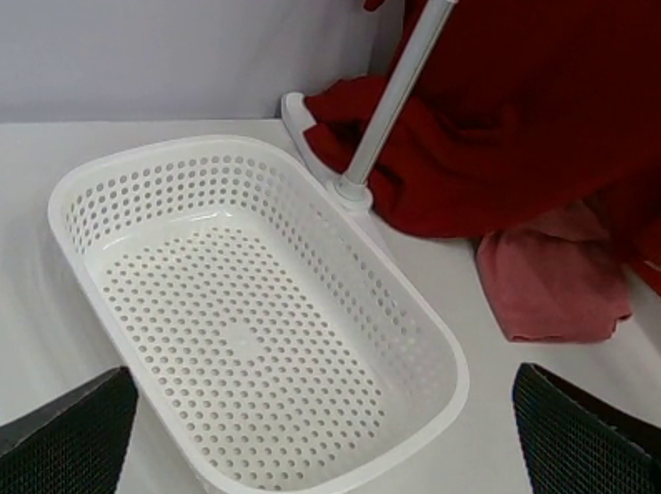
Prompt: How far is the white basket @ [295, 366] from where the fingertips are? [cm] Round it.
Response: Distance is 43 cm.

